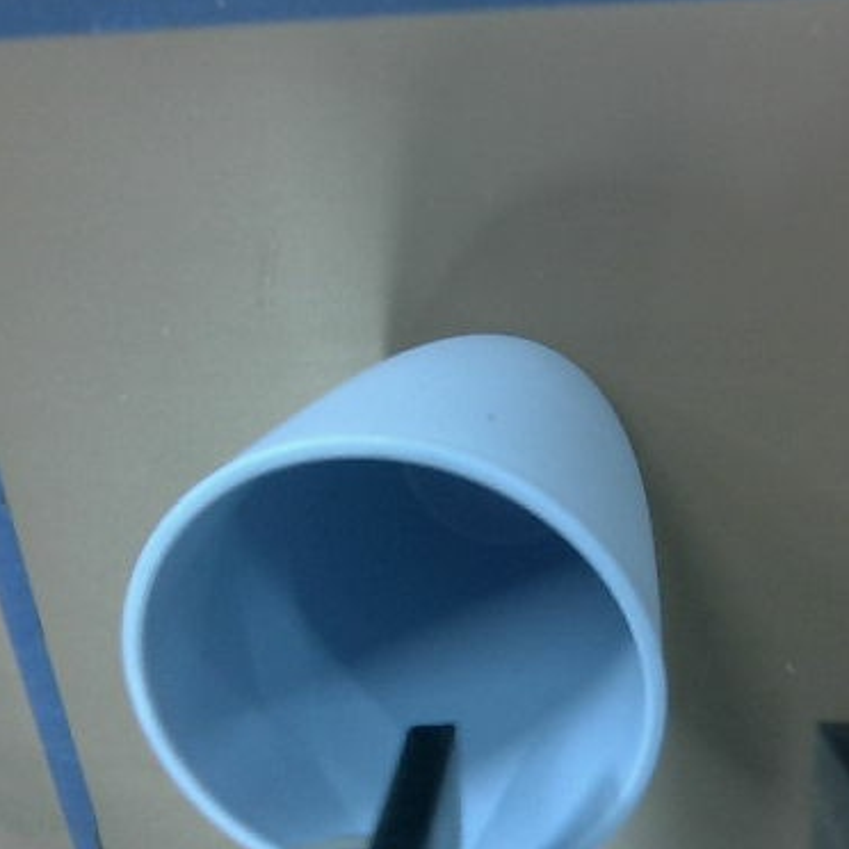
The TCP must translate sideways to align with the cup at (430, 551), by 4.4 centimeters to the left.
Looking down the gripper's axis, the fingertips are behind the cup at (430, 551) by 9.1 centimeters.
